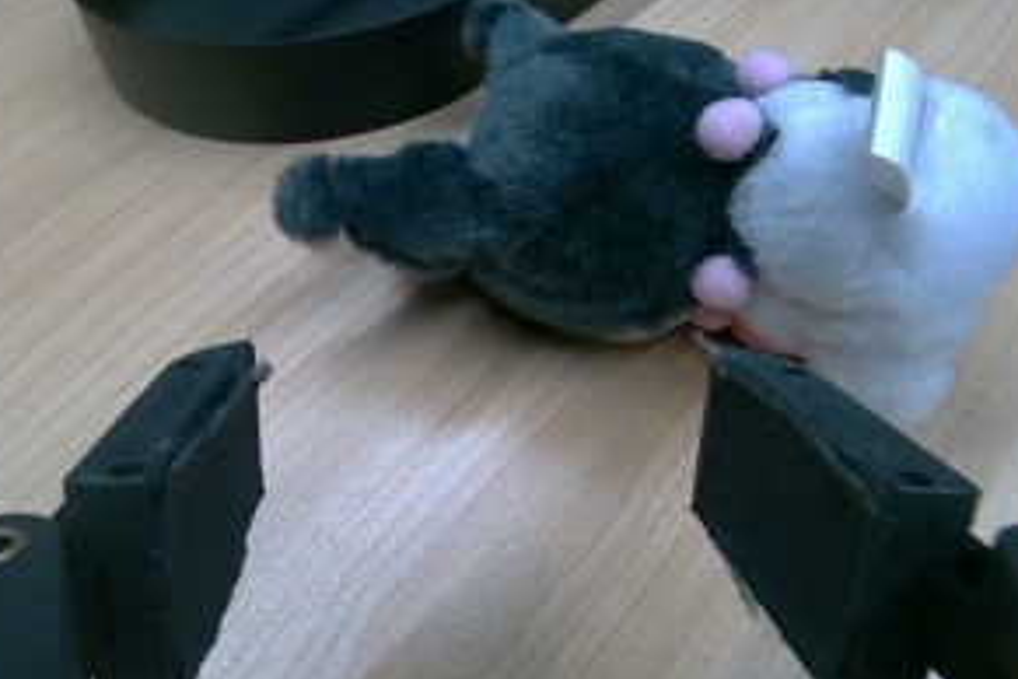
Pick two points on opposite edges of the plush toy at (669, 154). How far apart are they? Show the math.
Physical span ≈ 5.8 cm
Edges: (619, 338), (700, 44)
Span in the image = √((700 - 619)² + (338 - 44)²) = 305 px
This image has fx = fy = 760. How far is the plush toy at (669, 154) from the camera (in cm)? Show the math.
Depth = focal length × physical span / span in the image = 760 × 5.8 / 305 = 14.5 cm
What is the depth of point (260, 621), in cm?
13.4
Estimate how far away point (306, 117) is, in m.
0.209
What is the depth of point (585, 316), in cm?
14.3
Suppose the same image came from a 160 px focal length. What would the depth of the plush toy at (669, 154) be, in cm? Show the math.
Depth = focal length × physical span / span in the image = 160 × 5.8 / 305 = 3.0 cm
